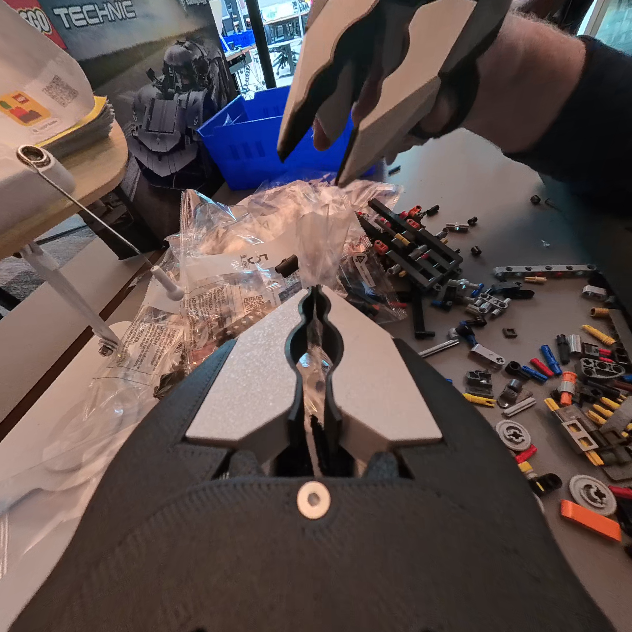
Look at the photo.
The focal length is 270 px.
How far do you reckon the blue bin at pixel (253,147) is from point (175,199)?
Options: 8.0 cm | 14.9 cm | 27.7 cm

14.9 cm

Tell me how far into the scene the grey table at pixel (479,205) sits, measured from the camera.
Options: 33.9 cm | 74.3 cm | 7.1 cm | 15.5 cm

33.9 cm

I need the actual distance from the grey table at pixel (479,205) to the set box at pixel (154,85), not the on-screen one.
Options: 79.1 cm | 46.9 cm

46.9 cm

